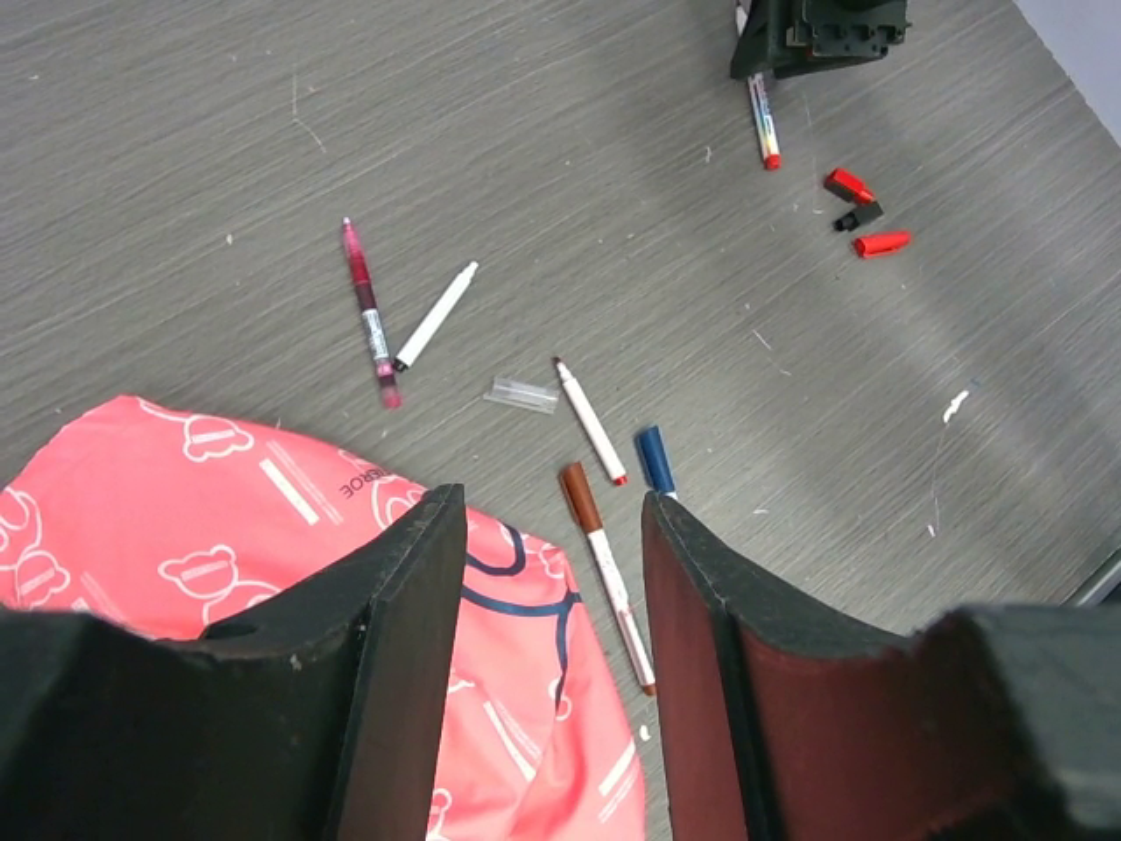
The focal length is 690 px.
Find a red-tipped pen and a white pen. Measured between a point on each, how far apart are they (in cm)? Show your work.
Red-tipped pen: pixel (591, 423), depth ≈ 41.7 cm
White pen: pixel (437, 316), depth ≈ 41.0 cm
Offset across the image ≈ 11.2 cm
Depth offset = 41.7 - 41.0 = 0.7 cm
Straight-line distance = √(offset across the image² + depth offset²) = √(11.2² + 0.7²) = 11.2 cm
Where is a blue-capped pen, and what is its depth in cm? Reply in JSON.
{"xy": [654, 459], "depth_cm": 41.9}
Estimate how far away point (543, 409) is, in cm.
41.8
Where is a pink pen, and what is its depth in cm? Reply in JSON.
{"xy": [366, 307], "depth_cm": 40.3}
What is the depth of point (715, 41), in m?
0.50
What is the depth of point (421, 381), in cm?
40.8
